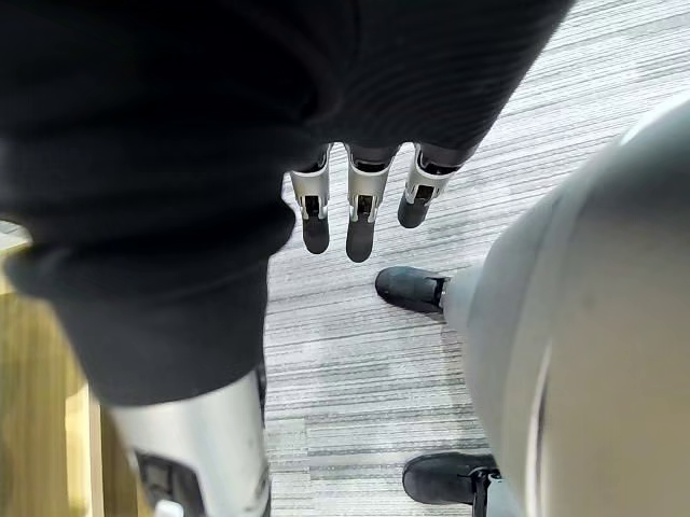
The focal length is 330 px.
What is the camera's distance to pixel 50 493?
1.119ft

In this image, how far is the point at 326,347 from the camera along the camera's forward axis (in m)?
0.580

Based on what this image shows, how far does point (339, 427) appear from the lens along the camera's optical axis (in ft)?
1.828

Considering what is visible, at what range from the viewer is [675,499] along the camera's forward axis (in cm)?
8.0

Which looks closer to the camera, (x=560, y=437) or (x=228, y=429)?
(x=228, y=429)

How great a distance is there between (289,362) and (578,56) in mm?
722

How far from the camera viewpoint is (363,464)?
53.9 cm

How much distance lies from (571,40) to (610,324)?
0.684 meters

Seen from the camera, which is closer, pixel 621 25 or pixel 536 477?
pixel 536 477

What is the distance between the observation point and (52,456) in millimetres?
351

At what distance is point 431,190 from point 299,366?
0.507m

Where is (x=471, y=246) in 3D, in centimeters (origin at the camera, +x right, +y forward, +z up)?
(22.2, 53.5, 4.4)

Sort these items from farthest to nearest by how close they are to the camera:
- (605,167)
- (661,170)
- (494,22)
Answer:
(605,167) → (661,170) → (494,22)

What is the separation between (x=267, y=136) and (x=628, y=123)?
2.239 feet

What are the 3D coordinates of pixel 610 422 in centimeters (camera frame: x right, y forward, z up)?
(8.2, 9.7, -4.5)

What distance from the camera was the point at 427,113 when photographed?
0.215 feet

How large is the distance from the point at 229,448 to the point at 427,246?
529 mm

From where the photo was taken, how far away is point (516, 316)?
0.139m

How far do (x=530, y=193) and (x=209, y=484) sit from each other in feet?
1.952

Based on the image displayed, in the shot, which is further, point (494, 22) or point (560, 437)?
point (560, 437)

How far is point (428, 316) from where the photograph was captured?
541 mm

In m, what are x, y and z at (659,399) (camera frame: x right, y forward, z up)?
(0.085, 0.085, -0.034)

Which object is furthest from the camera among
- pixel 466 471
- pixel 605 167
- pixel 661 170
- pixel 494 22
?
pixel 466 471
